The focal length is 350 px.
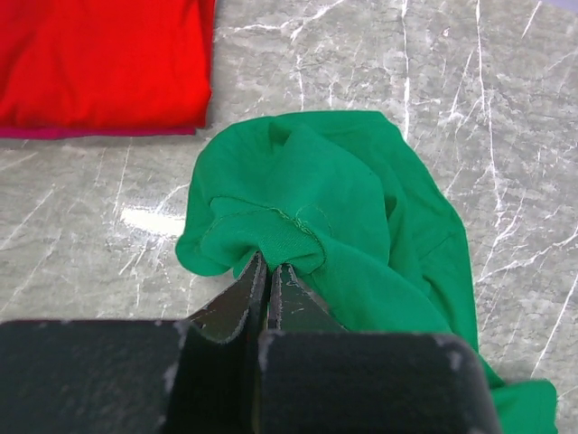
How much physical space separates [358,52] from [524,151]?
232 millimetres

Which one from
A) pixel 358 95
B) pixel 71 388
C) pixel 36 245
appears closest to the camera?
pixel 71 388

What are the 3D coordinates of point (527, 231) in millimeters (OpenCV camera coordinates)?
(277, 14, 403)

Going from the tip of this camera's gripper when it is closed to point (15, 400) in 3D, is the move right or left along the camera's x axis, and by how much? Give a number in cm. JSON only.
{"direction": "left", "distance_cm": 1.7}

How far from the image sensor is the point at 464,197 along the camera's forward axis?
1.305 ft

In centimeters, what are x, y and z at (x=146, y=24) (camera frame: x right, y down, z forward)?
(-12.4, -17.1, 30.9)

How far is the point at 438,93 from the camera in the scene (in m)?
0.414

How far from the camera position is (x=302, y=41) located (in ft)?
1.304

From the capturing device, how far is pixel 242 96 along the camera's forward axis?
37.6 centimetres

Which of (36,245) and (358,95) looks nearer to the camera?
(36,245)

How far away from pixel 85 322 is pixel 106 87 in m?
0.325

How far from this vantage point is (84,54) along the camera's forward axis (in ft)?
0.986

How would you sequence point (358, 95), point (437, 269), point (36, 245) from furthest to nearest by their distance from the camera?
point (358, 95), point (437, 269), point (36, 245)

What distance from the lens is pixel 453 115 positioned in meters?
0.413

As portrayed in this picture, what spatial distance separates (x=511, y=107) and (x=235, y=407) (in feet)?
1.616

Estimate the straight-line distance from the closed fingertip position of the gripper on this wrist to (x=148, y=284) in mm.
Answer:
225

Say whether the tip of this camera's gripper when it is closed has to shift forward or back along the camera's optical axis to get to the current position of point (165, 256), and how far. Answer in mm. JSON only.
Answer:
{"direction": "forward", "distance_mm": 189}

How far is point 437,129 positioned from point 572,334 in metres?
0.274

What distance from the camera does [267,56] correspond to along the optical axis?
0.388 meters

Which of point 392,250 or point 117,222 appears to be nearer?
point 117,222

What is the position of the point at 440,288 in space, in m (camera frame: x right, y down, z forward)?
(0.159, 0.073, 0.368)

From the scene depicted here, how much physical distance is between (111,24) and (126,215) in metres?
0.169

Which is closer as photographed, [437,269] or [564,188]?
[437,269]

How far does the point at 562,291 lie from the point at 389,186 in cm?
23.8

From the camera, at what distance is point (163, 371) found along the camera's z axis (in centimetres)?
3.3

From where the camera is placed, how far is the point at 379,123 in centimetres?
38.5

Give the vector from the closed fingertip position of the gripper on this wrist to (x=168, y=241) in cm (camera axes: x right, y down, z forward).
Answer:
(-10.9, 0.4, 19.1)
